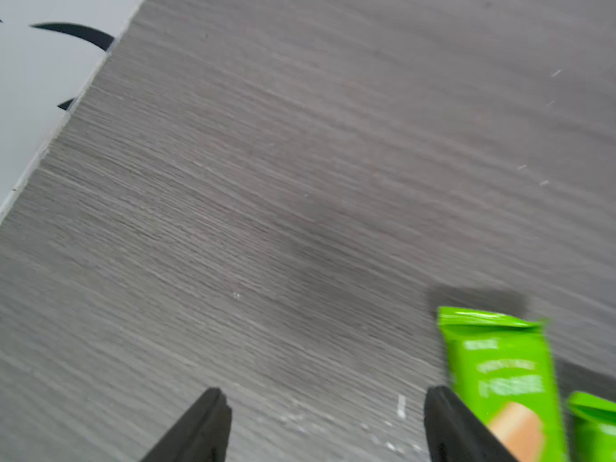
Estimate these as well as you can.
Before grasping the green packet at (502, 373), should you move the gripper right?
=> Yes
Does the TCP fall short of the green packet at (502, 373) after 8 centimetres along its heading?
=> No
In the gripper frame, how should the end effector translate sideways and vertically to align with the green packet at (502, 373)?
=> Right by 9.1 centimetres, down by 3.3 centimetres
